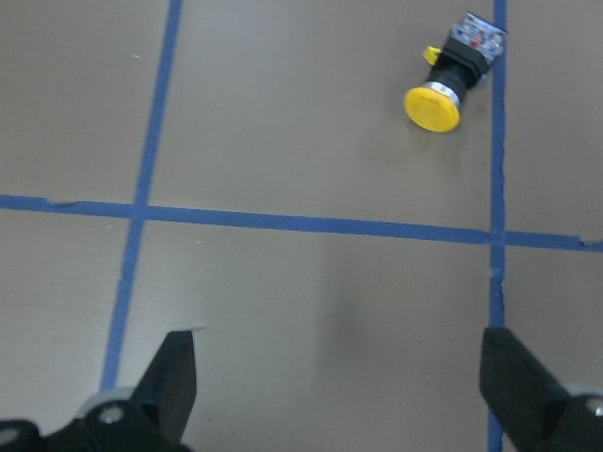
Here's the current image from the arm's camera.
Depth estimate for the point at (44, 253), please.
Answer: approximately 319 millimeters
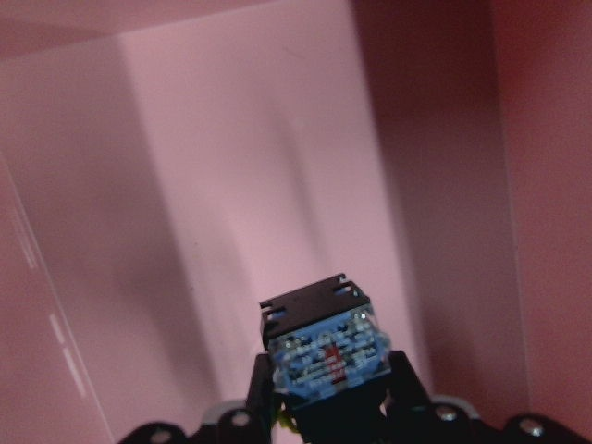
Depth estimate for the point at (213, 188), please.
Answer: approximately 191 millimeters
